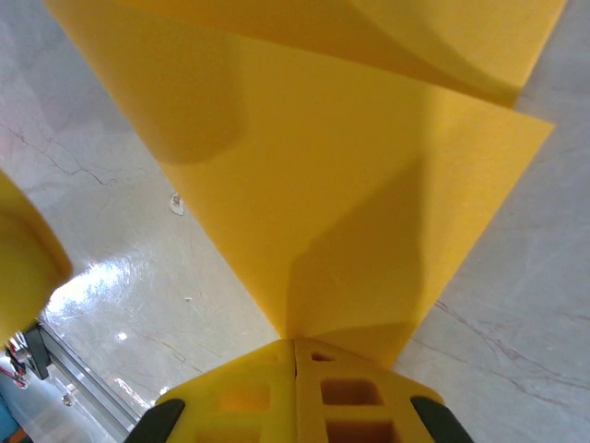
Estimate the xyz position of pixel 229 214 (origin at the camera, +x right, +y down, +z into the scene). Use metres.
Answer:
(-0.014, -0.002, 0.082)

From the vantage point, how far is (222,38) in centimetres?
6.2

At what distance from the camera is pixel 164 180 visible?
96mm

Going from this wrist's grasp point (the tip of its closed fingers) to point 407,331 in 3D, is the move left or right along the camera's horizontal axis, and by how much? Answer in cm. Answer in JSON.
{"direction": "right", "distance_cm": 2.1}

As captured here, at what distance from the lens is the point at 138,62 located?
0.257 ft

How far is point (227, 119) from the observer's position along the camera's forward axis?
0.069m

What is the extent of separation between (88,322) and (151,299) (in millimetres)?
83

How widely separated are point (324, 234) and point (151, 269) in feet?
0.248

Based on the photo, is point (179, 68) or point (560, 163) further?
point (179, 68)

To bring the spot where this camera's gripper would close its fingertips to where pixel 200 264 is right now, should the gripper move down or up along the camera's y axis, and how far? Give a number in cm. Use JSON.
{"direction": "up", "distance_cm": 2.3}

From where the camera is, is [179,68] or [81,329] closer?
[179,68]

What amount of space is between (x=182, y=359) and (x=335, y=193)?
10.6 centimetres

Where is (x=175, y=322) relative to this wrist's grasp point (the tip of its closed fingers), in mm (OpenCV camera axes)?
(-42, 0, 35)

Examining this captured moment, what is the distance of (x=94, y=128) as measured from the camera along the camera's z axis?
0.105m

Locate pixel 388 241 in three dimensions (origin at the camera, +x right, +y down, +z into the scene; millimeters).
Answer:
(17, 3, 61)

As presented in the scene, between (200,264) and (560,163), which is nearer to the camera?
(560,163)

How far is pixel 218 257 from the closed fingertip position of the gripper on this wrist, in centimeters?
3.3

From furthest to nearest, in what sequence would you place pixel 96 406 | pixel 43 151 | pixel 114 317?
1. pixel 96 406
2. pixel 114 317
3. pixel 43 151

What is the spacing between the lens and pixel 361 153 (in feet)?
0.187

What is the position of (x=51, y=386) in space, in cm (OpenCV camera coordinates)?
(-21.4, 14.6, 32.1)

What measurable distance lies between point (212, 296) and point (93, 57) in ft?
0.228

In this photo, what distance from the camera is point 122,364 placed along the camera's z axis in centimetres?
18.3

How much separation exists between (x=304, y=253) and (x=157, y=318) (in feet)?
0.284

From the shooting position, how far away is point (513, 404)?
0.207 feet

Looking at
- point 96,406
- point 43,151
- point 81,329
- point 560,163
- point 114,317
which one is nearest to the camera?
point 560,163

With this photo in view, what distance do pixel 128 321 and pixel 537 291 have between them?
0.149 m

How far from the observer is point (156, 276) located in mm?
121
